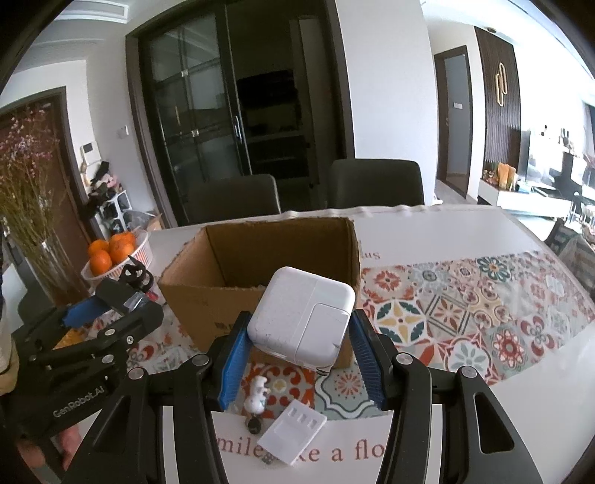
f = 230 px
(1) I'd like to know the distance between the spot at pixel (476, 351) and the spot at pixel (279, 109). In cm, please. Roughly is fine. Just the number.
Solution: 171
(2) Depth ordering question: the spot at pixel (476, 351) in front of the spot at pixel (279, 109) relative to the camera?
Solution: Yes
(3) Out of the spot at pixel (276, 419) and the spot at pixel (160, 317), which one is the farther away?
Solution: spot at pixel (276, 419)
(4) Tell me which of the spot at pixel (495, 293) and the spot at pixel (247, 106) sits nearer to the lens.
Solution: spot at pixel (495, 293)
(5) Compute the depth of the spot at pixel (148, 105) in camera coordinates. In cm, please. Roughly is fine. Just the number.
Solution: 118
